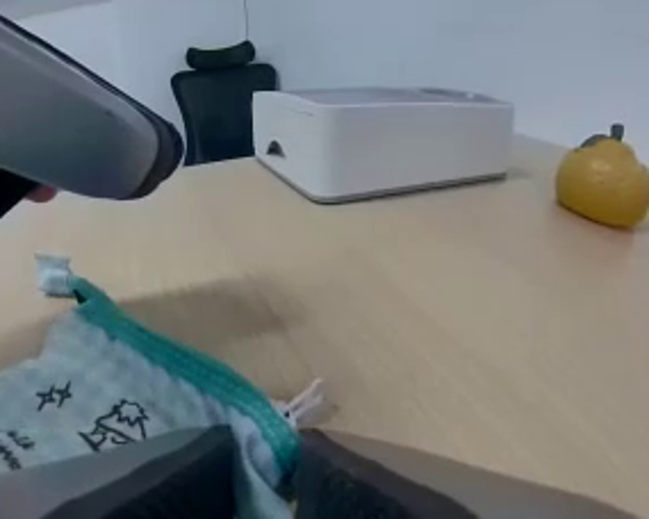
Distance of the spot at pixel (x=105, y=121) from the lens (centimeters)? Depth: 7 centimeters.
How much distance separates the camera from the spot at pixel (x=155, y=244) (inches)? Depth: 9 inches.
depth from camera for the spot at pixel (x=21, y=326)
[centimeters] I'd say 15 centimeters.
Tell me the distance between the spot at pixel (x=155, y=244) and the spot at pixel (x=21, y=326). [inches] The distance is about 4 inches.
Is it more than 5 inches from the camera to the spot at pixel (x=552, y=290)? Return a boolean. true
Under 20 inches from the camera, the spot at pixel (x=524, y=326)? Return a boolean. true
